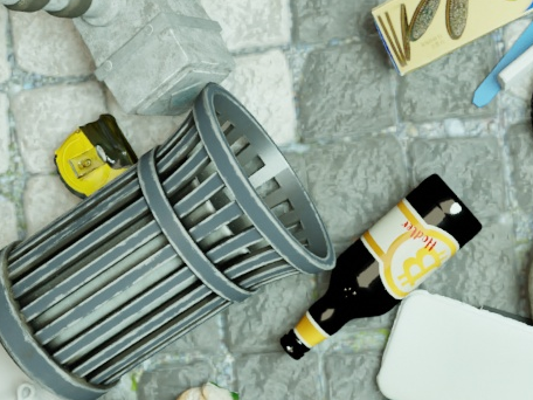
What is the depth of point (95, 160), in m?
0.878
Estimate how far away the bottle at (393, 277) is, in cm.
84.4
